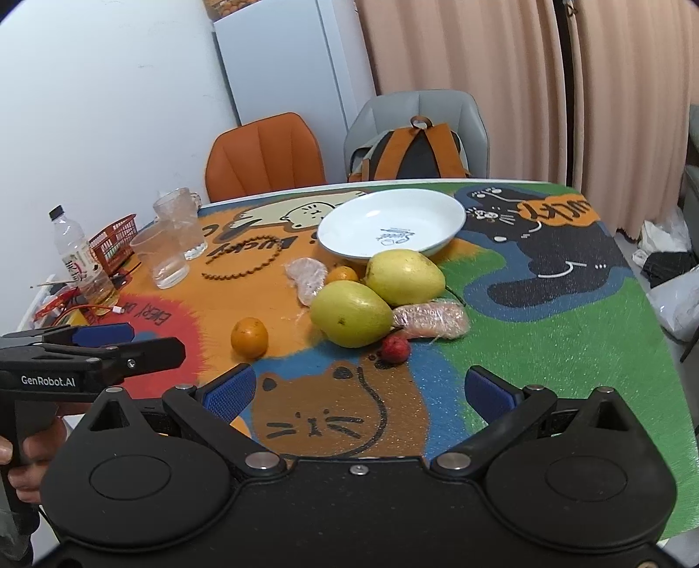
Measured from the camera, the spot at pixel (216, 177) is 114.7 cm away.
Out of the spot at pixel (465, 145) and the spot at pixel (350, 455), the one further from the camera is the spot at pixel (465, 145).
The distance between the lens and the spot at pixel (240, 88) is 114.5 cm.
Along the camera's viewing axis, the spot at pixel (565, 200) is 47.8 cm out.
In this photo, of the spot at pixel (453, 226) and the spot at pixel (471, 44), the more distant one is the spot at pixel (471, 44).
